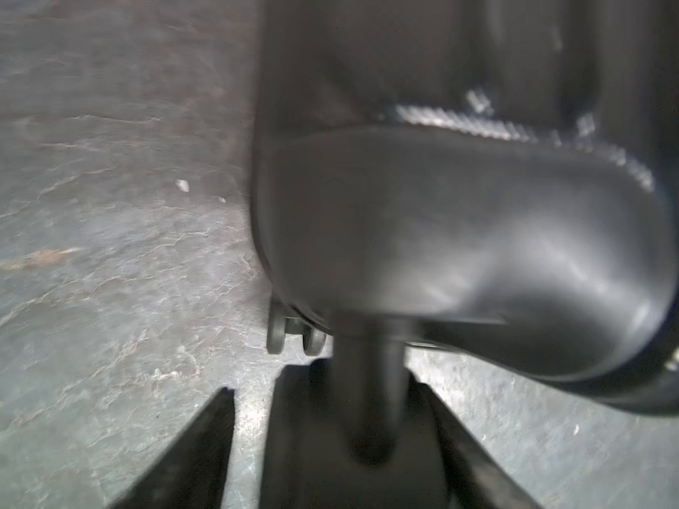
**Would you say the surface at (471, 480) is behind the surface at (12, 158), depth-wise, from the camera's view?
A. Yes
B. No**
B.

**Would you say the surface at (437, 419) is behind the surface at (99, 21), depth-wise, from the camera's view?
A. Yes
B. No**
B.

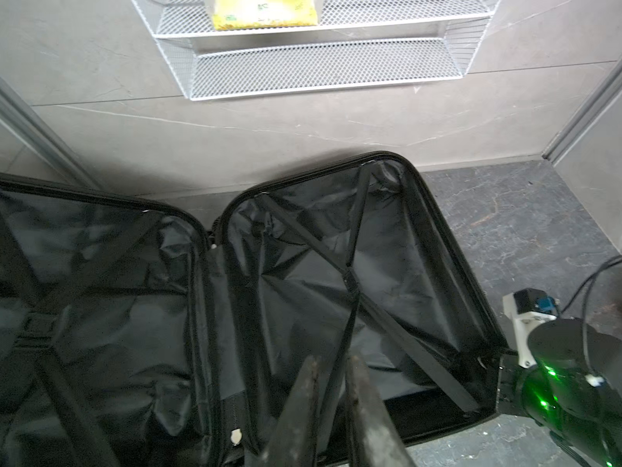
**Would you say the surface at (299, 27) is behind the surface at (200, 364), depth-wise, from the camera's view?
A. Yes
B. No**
B.

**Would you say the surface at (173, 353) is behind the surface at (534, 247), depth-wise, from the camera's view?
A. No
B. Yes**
A.

